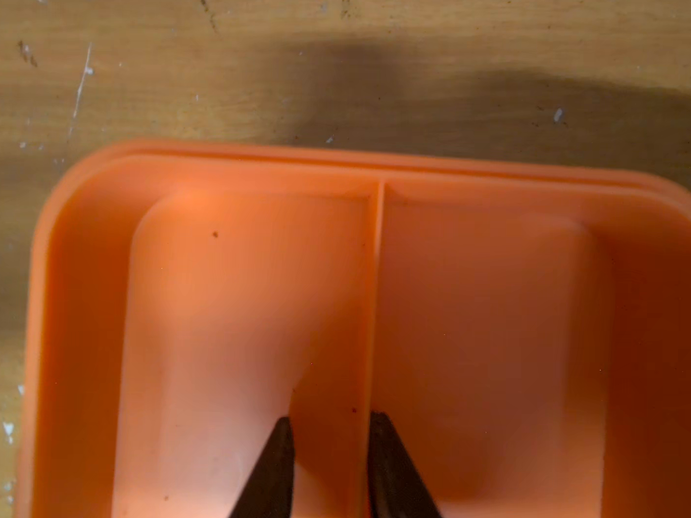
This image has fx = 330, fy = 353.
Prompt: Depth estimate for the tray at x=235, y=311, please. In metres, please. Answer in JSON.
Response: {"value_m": 0.102}

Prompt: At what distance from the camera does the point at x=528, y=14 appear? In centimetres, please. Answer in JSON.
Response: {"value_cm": 20.2}

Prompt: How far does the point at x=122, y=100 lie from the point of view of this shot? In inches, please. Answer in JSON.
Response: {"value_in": 7.7}

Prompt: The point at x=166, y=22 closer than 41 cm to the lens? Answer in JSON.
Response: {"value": true}

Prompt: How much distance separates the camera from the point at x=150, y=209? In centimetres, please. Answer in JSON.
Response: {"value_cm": 9.9}

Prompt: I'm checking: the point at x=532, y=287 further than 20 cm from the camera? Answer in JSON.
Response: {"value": false}

